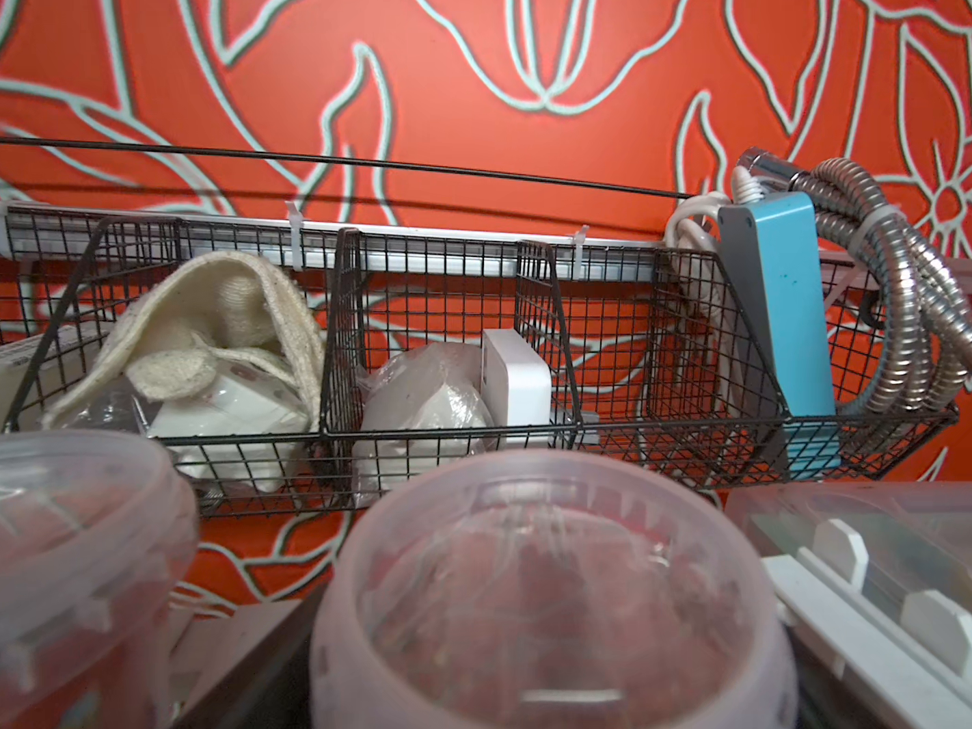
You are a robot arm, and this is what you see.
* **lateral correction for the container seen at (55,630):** Left.
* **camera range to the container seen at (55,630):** 2.5 inches.
